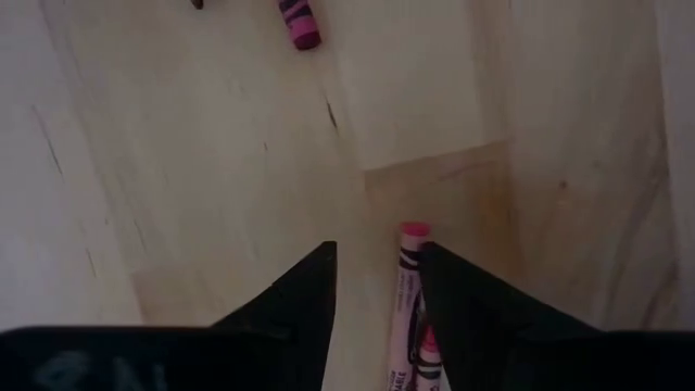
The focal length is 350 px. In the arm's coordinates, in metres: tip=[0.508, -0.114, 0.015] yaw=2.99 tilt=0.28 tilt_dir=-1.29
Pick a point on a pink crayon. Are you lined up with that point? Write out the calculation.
Pink crayon: at (414, 229)
Where the gripper would land: (383, 253)
Error right in the image: about 0.010 m
Error up in the image: about 0.009 m
Image right, in the arm's axes = (cos(yaw), sin(yaw)) = (cos(2.99), sin(2.99)) = (-0.989, 0.151)
Image up, in the arm's axes = (-sin(yaw), cos(yaw)) = (-0.151, -0.989)
Move = error right * image right + error up * image up = 0.010 * (-0.989, 0.151) + 0.009 * (-0.151, -0.989) = (-0.011, -0.007) m
Target = tip + move = (0.508, -0.114) + (-0.011, -0.007) = (0.497, -0.121) m
Distance to move = sqrt((-0.011)^2 + (-0.007)^2) = 0.013 m
Lined up (within 0.02 m)? 0.013 < 0.02, so yes
